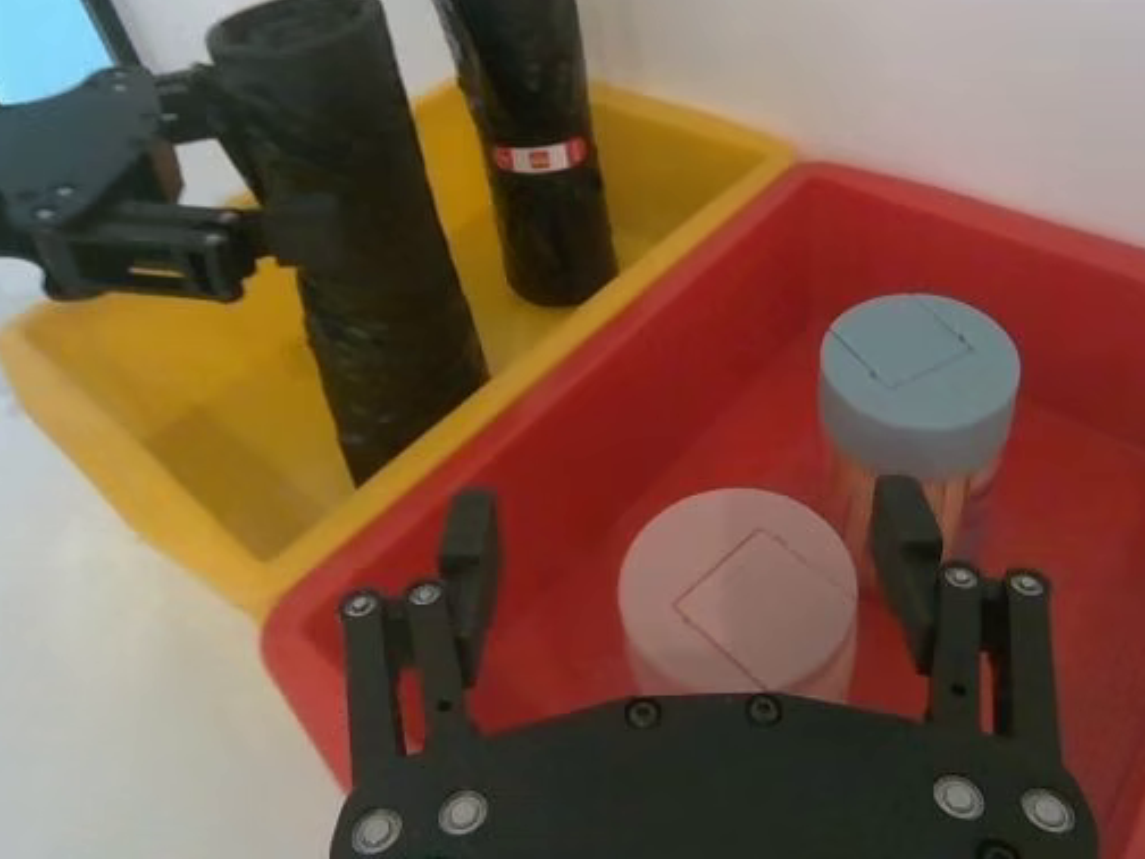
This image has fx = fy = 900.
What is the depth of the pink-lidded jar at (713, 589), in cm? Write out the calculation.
Actual span ≈ 4.8 cm
Opposite edges: (618, 584), (856, 597)
Apparent span = √((856 - 618)² + (597 - 584)²) = 238 px
Distance from the camera = focal length · actual span / apparent span = 900 · 4.8 / 238 = 18.2 cm
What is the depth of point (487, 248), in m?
0.41
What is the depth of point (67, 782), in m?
0.25
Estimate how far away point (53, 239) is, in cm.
21.2
